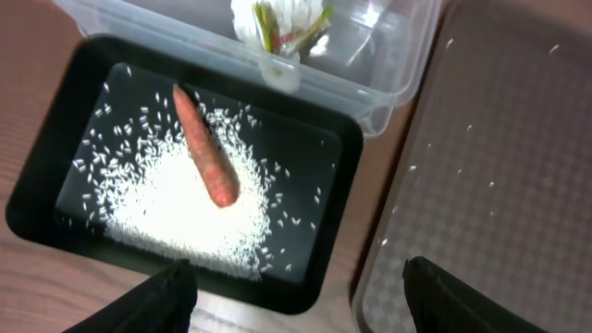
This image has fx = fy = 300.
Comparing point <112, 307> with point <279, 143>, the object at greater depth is point <279, 143>.
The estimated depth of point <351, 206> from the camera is 31.7 cm.
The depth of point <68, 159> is 29.1 cm.
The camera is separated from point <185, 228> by 29.5 cm.
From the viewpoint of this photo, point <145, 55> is 28.8 cm away.
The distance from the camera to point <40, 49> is 31.1 cm.
